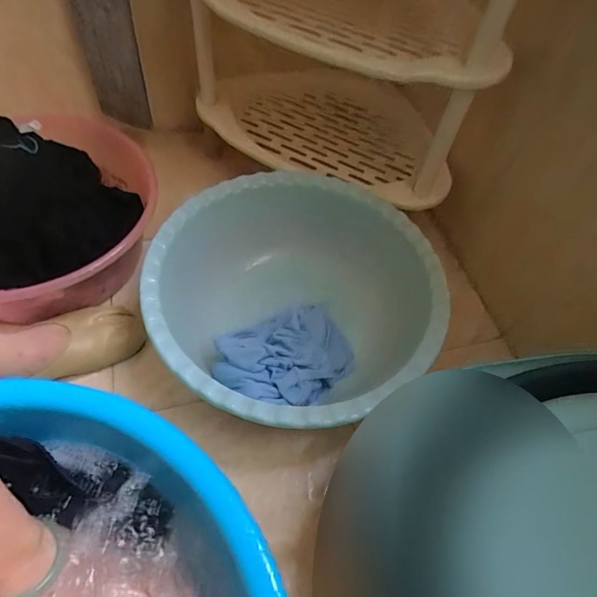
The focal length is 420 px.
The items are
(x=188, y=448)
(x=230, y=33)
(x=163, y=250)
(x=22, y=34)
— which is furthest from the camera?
(x=230, y=33)

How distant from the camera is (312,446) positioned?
532mm

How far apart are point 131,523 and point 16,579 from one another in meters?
0.089

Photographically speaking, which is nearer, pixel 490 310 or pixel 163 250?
pixel 163 250

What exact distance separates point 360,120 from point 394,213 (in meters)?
0.308

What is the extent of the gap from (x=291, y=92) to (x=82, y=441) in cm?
72.7

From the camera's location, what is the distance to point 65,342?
534 millimetres

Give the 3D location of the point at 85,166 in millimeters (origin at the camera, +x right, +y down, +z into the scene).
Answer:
(-305, -189, 604)

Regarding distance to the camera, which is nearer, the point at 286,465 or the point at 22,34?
the point at 286,465

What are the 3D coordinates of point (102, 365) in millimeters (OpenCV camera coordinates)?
(-261, 89, 561)

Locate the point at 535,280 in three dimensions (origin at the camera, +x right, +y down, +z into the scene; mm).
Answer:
(340, -25, 606)

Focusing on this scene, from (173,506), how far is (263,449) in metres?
0.145

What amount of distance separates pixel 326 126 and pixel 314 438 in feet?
1.859

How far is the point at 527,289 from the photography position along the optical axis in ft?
2.043

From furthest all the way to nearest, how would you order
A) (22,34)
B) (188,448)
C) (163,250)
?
(22,34) → (163,250) → (188,448)

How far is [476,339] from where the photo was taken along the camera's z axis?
66.0cm

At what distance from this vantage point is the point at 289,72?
811 millimetres

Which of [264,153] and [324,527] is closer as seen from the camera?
[324,527]

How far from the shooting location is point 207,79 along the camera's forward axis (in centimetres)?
74.7

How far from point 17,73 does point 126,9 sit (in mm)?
225

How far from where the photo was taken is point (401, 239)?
61.4cm

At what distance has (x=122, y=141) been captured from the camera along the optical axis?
634mm

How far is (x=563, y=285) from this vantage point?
568 mm
